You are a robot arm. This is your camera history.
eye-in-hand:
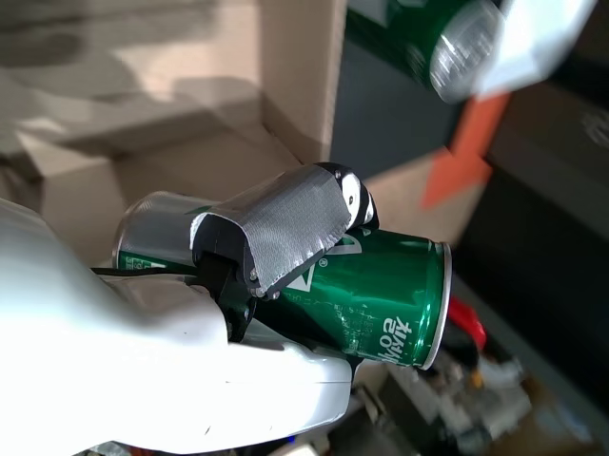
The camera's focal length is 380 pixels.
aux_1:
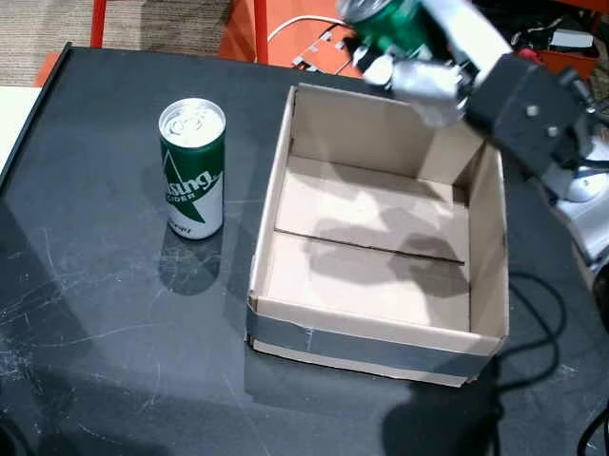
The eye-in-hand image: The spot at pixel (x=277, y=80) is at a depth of 0.25 m.
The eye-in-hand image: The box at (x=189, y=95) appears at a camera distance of 0.27 m.
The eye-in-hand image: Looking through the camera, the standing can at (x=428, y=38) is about 0.20 m away.
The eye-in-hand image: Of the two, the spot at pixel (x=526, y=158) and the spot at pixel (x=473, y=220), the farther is the spot at pixel (x=473, y=220).
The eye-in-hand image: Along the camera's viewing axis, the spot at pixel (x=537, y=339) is 2.62 m out.
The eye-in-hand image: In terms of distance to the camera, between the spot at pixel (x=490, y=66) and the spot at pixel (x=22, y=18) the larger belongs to the spot at pixel (x=490, y=66).
